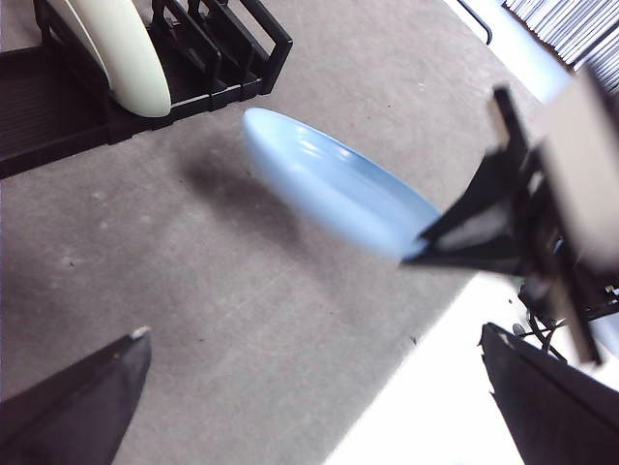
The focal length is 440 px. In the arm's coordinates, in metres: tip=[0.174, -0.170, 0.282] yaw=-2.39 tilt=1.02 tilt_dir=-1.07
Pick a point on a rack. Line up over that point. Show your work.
Rack: at (58, 116)
Spot straight below the gripper: below the image
Offset right in the image ≈ -0.166 m
Offset up in the image ≈ 0.278 m
Image right, in the arm's axes = (cos(yaw), sin(yaw)) = (cos(-2.39), sin(-2.39)) = (-0.731, -0.683)
Image up, in the arm's axes = (-sin(yaw), cos(yaw)) = (0.683, -0.731)
Move = offset right × image right + offset up × image up = -0.166 × (-0.731, -0.683) + 0.278 × (0.683, -0.731) = (0.311, -0.090) m
Goal = tip + move = (0.174, -0.170) + (0.311, -0.090) = (0.485, -0.260) m
Distance to move = √(0.311² + (-0.090)²) = 0.324 m
Lined up before moving (within 0.02 m)? 0.324 ≥ 0.02, so no
